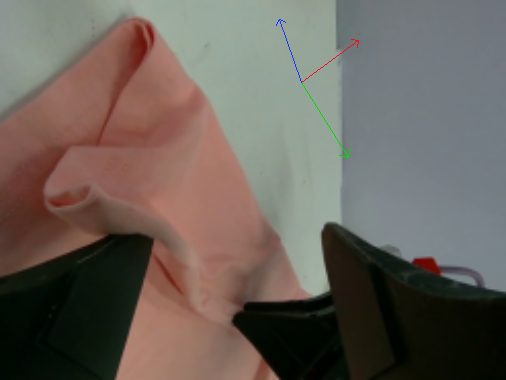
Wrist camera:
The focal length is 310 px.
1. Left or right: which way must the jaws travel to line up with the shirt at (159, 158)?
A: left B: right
A
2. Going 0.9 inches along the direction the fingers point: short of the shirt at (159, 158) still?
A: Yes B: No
A
